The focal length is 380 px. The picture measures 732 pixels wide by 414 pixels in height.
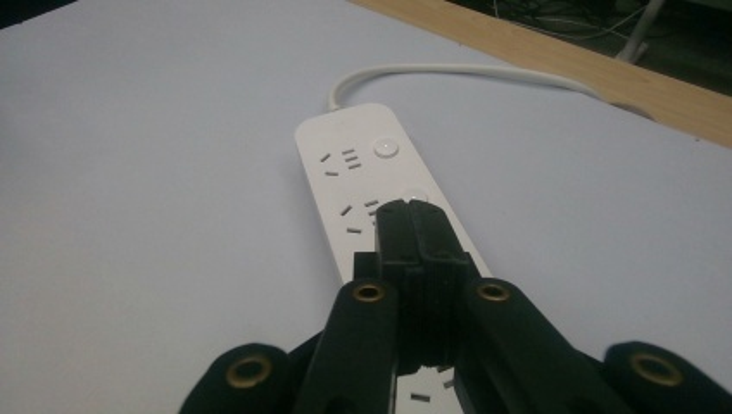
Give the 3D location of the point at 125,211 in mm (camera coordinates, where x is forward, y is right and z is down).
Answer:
(246, -159, 3)

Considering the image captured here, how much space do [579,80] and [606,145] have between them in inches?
4.11

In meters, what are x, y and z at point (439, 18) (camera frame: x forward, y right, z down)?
(0.412, 0.081, -0.208)

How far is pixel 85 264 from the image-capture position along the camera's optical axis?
223 mm

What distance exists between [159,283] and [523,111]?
0.920 ft

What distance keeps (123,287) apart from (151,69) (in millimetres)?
229

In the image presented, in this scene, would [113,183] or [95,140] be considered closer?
[113,183]

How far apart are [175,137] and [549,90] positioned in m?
0.302

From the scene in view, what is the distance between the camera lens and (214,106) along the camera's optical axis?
30.9 cm

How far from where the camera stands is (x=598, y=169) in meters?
0.254

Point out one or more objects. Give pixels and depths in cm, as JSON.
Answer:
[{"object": "strip", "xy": [363, 173], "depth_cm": 21.8}, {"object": "round white button", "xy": [385, 150], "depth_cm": 22.6}]

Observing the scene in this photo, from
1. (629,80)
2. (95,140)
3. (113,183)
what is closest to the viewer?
(113,183)

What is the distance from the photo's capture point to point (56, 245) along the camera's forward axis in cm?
23.1

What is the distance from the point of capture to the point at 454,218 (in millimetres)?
198

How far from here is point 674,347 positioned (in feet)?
0.600

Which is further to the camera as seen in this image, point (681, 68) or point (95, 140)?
point (681, 68)

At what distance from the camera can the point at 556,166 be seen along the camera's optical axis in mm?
256

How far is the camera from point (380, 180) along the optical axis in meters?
0.215
